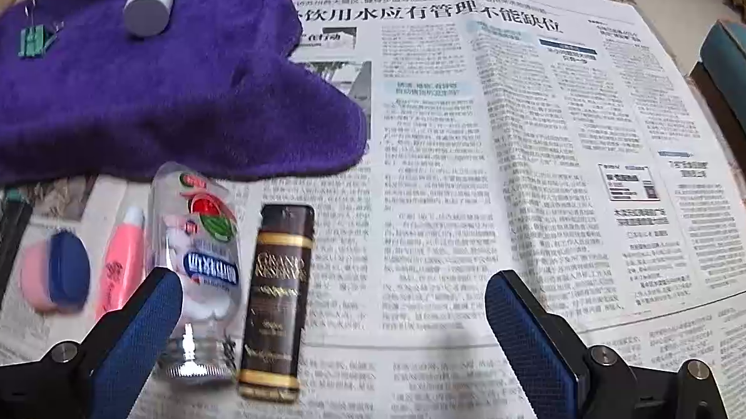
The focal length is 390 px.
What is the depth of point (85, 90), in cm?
22.7
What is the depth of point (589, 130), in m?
0.182
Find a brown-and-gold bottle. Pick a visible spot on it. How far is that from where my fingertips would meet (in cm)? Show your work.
Where the fingertips would meet: pixel (336, 272), depth ≈ 12.9 cm
Brown-and-gold bottle: pixel (280, 294), depth ≈ 13.8 cm
Ahead = object depth - fingertip depth = 13.8 - 12.9 = 0.9 cm
Right of the fingertips ≈ -2.1 cm
Down from the fingertips ≈ 1.1 cm
Distance = √(ahead² + right² + down²) = √(0.9² + (-2.1)² + 1.1²) = 2.5 cm
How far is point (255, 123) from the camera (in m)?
0.167
